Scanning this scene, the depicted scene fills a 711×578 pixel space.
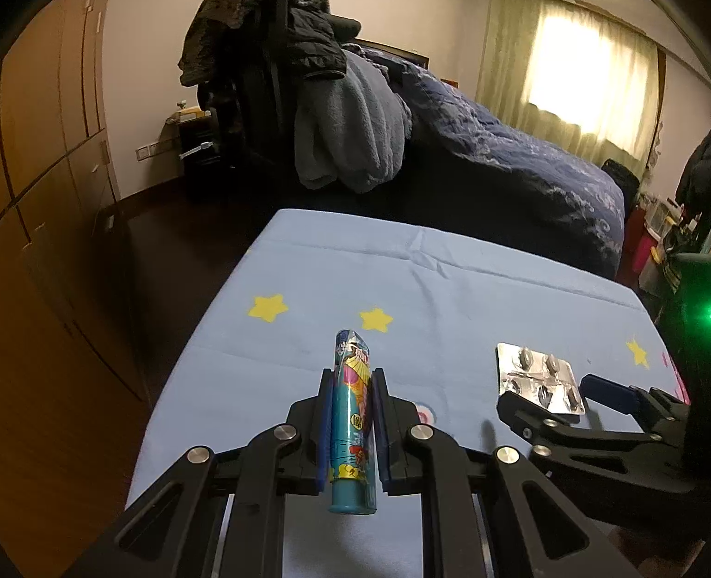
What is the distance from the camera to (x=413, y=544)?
93 mm

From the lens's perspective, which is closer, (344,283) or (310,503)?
(310,503)

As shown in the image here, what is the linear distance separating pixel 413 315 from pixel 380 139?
446 millimetres

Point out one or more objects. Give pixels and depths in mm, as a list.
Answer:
- colourful tube (352, 421): 94 mm

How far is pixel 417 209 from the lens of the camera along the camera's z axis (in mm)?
806

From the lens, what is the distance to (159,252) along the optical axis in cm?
110.0

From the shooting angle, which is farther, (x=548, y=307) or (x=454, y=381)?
(x=548, y=307)

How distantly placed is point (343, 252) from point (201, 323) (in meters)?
0.141

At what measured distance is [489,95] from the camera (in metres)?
2.511

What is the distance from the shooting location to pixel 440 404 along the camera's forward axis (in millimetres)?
156

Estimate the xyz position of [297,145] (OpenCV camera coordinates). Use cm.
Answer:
(-11.8, -30.0, 53.1)

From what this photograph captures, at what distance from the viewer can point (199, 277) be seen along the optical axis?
999 mm

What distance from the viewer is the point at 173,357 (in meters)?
0.726

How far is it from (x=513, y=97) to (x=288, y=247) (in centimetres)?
349.5

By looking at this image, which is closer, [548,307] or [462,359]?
[462,359]

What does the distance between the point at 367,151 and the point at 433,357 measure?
0.460 meters

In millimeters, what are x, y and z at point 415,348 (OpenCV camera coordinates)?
(41, 40, 188)

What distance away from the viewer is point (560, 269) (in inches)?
11.84
